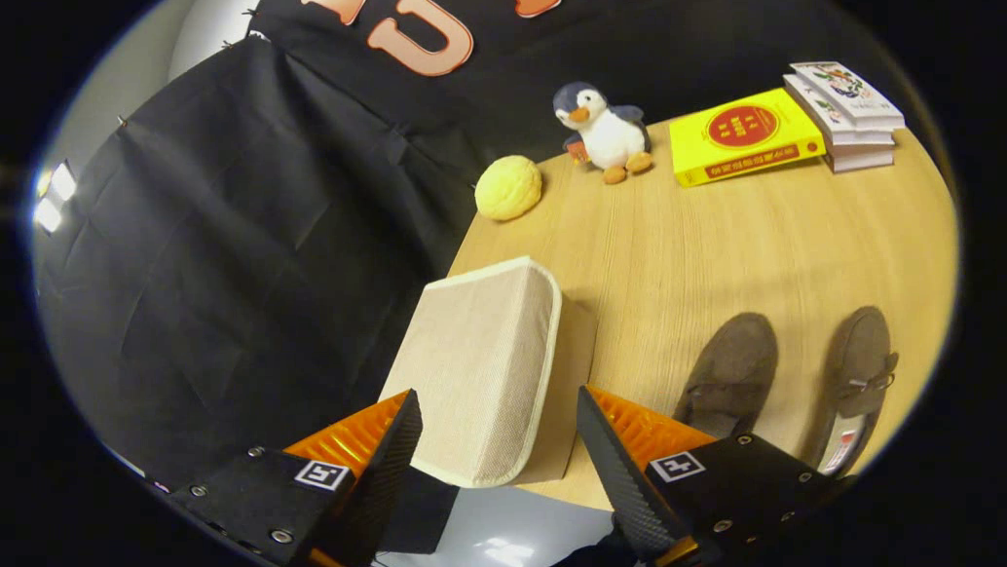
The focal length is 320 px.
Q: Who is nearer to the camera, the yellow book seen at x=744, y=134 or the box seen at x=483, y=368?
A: The box
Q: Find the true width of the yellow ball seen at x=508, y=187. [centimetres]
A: Approx. 15.7 cm
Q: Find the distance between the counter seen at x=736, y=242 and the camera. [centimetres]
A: Approx. 32.9 cm
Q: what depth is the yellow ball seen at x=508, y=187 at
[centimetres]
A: Approx. 69.5 cm
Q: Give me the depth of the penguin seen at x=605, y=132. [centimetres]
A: Approx. 52.9 cm
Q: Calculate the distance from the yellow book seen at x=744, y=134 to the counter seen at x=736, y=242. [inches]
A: Approx. 8.5 in
